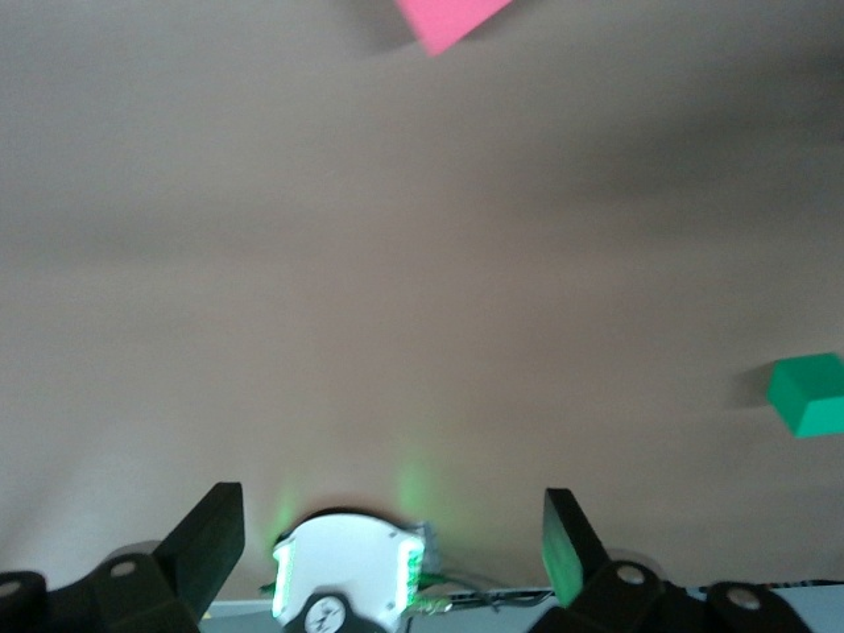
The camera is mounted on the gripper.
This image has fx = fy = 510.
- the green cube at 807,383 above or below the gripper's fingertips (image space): above
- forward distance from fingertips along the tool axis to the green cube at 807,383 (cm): 27.3
